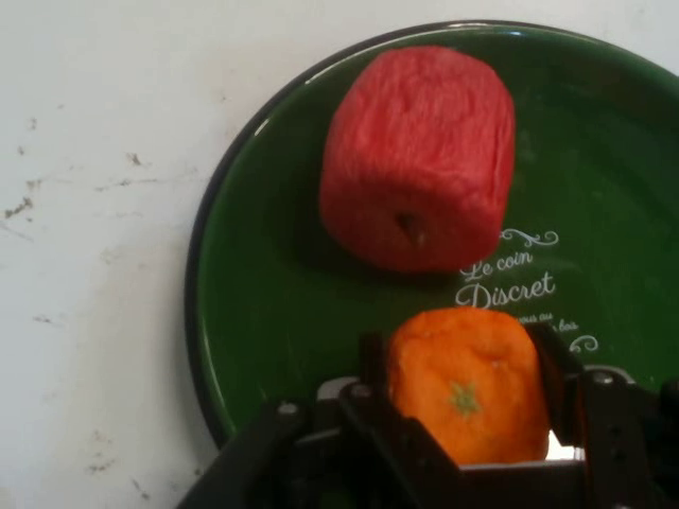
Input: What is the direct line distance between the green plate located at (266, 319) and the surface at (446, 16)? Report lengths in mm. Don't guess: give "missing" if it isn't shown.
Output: 174mm
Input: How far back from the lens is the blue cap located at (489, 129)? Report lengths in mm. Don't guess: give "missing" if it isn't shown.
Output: missing
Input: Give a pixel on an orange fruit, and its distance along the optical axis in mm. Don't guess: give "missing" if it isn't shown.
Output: (467, 398), 161mm
